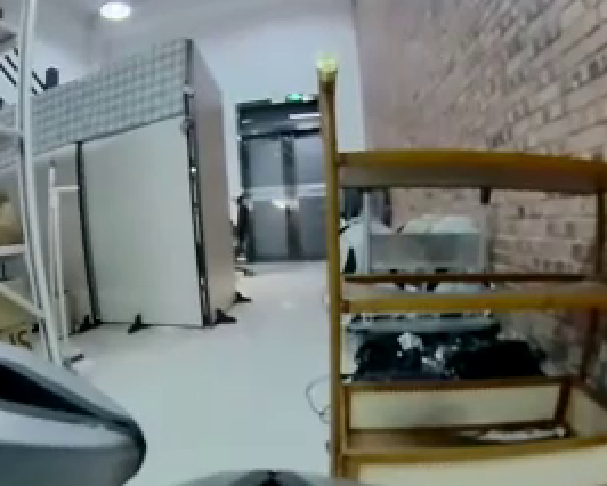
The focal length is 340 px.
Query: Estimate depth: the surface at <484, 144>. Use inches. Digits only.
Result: 58.6
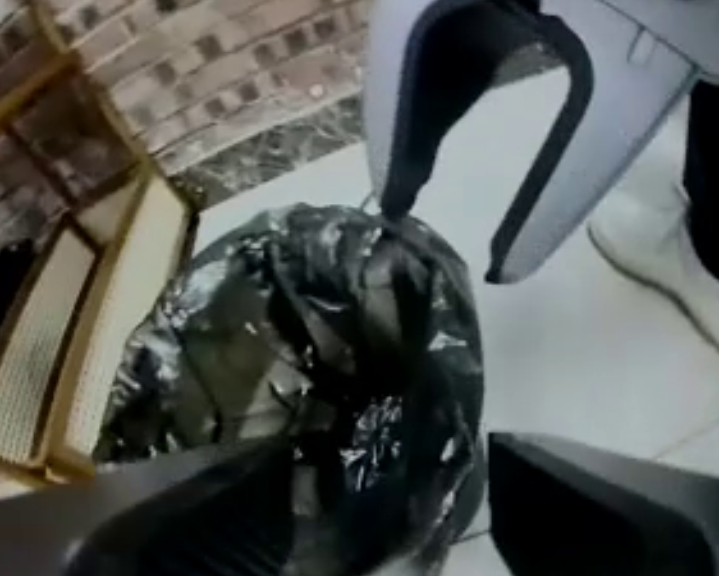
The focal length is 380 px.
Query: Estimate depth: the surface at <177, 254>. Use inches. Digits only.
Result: 29.8
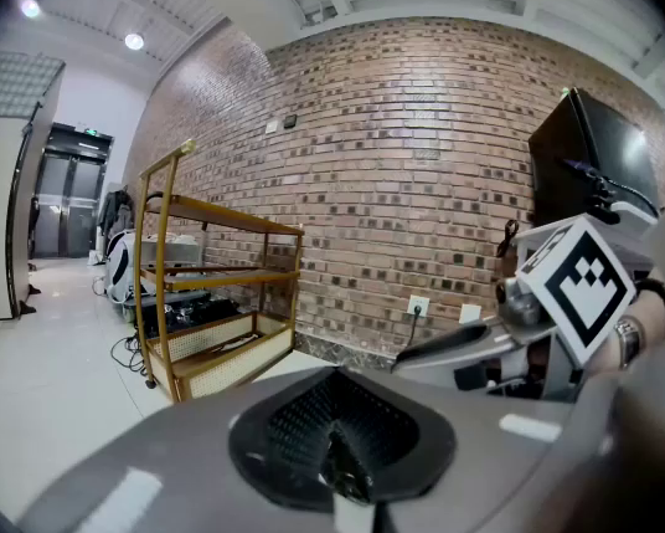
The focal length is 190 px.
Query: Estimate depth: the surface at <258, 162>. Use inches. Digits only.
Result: 45.4
